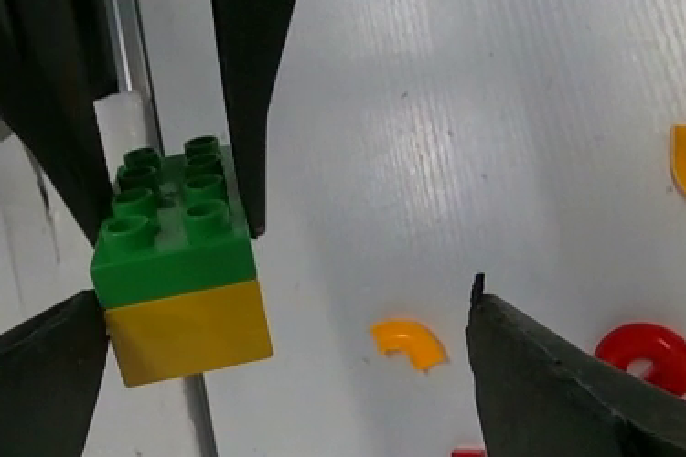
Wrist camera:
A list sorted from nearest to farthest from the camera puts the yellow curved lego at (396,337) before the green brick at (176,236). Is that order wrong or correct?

wrong

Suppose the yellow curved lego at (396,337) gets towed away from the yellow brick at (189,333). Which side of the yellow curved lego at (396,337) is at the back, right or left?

left

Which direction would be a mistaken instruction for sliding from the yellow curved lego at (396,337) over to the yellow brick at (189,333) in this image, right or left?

right

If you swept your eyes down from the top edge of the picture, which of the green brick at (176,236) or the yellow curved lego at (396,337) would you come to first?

the green brick

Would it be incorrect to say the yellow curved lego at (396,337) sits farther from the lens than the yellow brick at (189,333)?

no

